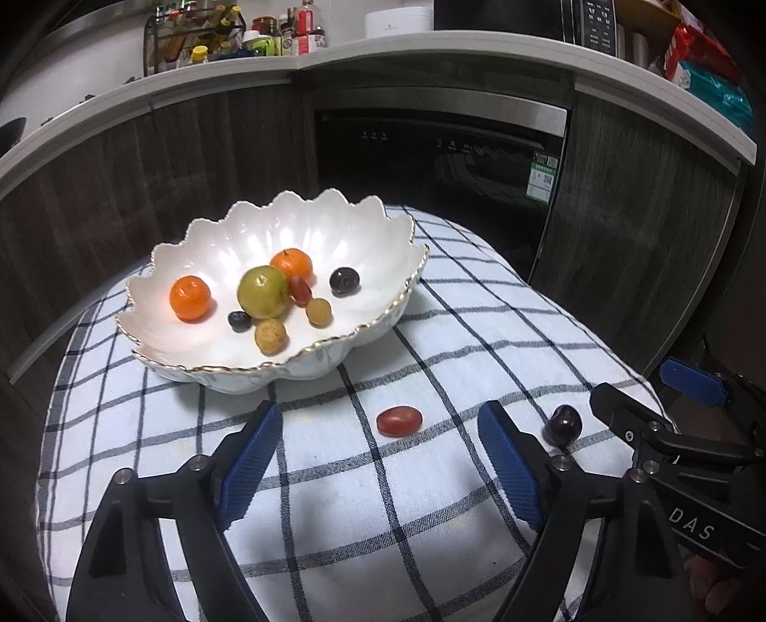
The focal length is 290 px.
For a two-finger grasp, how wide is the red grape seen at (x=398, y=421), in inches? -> I'd put it at 0.8 inches.
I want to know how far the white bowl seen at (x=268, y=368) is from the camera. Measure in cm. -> The white bowl seen at (x=268, y=368) sits about 15.5 centimeters away.
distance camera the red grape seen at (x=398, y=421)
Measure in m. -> Maybe 0.178 meters.
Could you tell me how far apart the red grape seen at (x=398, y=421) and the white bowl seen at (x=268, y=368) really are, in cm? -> About 8.5 centimeters, straight-line.
